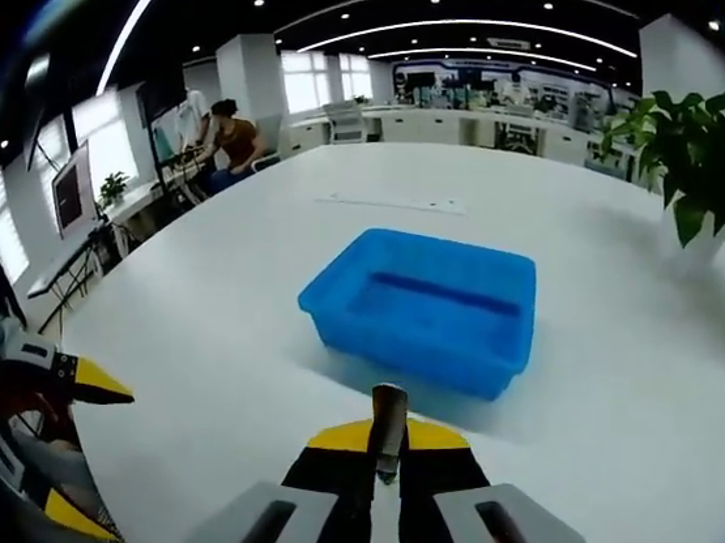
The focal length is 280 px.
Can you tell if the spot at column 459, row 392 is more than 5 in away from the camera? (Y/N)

Y

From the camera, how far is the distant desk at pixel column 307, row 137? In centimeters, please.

299 cm from the camera.

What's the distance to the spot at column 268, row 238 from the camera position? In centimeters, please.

Approximately 42 cm.

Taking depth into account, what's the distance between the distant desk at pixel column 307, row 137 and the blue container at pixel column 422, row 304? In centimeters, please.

Around 327 cm, point to point.

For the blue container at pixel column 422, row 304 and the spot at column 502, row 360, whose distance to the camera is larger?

Probably the blue container at pixel column 422, row 304.

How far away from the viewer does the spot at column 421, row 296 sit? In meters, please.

It's about 0.26 m away.

